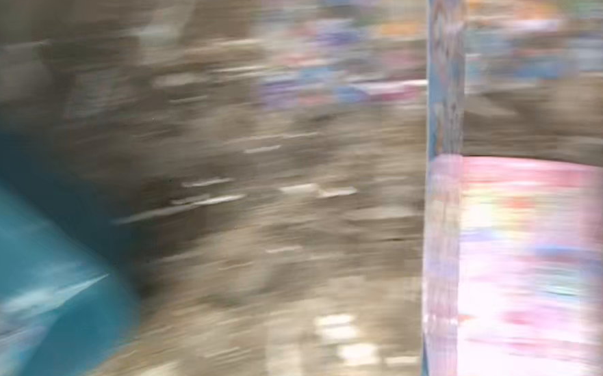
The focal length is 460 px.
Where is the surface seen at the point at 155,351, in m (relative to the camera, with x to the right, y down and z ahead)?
(-0.088, 0.099, 0.334)

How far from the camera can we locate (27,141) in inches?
16.29

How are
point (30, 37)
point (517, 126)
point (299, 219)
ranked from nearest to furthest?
point (517, 126) < point (299, 219) < point (30, 37)

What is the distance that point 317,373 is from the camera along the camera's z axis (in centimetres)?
29.1

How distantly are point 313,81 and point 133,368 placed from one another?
0.21 meters

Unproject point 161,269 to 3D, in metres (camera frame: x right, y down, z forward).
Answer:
(-0.088, 0.051, 0.347)

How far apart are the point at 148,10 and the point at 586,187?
0.35m

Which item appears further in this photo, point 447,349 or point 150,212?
point 150,212

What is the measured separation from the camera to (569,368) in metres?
0.24

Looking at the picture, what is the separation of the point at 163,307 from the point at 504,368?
224 millimetres

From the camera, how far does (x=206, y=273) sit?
0.33 metres

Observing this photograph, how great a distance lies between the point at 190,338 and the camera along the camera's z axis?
0.33 metres

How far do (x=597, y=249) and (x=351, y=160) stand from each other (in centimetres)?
16.6

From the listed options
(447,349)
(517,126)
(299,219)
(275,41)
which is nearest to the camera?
(447,349)

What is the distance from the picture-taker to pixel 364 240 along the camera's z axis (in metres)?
0.30

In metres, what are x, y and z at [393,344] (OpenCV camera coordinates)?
(0.057, 0.089, 0.278)

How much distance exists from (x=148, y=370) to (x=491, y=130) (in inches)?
10.47

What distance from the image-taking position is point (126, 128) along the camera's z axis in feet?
1.27

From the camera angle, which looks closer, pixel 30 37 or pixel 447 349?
pixel 447 349

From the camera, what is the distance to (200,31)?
384 millimetres

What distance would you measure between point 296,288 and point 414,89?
0.15 m

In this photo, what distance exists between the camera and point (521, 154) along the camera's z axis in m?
0.27

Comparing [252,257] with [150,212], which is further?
[150,212]
